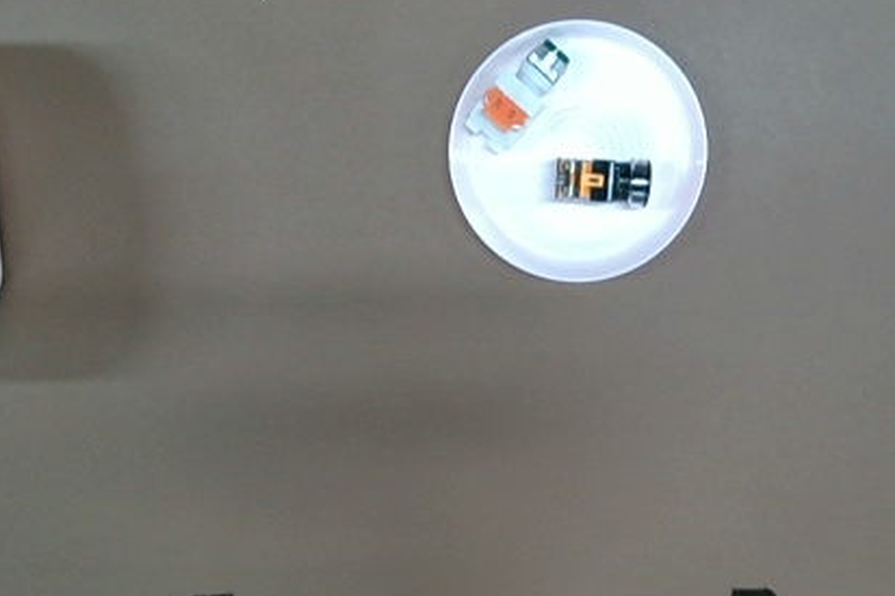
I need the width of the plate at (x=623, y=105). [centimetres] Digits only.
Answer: 18.4
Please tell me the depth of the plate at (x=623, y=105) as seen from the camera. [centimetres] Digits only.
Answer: 60.0
